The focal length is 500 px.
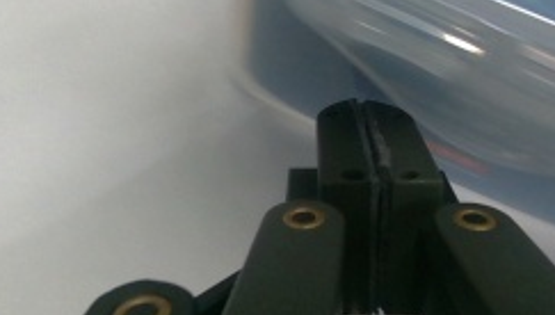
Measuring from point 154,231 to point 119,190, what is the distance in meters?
0.013

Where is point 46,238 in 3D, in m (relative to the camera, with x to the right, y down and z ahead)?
(-0.049, 0.018, 0.112)

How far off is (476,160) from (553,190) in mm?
26

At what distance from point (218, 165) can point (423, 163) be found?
5.4 cm

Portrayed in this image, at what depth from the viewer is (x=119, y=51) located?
0.432 ft

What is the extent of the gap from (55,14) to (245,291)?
0.103 m

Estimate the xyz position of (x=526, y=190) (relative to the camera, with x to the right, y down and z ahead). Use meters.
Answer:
(0.076, 0.010, 0.143)

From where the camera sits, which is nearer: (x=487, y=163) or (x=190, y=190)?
(x=190, y=190)

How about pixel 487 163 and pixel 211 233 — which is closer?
pixel 211 233

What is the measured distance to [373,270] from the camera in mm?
84

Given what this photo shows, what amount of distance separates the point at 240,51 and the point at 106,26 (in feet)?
0.120

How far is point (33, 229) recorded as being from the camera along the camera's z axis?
0.113 metres

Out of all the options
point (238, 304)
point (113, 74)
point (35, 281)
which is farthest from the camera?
point (113, 74)

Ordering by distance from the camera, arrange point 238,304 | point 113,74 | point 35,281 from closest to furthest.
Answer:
1. point 238,304
2. point 35,281
3. point 113,74

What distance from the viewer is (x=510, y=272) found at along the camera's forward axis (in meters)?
0.063

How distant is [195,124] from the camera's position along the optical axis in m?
0.127

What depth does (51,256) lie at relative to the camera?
111 mm

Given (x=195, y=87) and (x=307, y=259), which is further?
(x=195, y=87)

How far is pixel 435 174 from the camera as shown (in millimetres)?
84

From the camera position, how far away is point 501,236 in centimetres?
7.1

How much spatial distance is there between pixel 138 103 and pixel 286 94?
3.7 cm

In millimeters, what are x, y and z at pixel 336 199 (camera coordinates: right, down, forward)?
(10, 7, 84)

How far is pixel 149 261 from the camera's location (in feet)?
0.371
